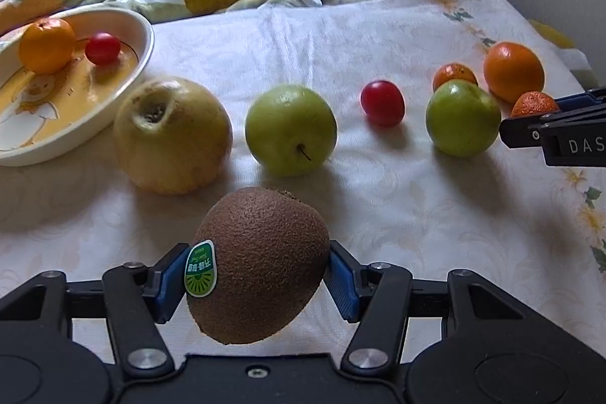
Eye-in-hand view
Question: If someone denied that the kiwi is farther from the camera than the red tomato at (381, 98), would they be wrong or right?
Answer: Right.

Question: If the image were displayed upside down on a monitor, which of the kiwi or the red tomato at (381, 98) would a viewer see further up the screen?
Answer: The kiwi.

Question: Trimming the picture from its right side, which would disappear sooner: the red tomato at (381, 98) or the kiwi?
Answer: The red tomato.

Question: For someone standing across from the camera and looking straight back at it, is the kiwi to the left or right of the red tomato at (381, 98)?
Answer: Right.

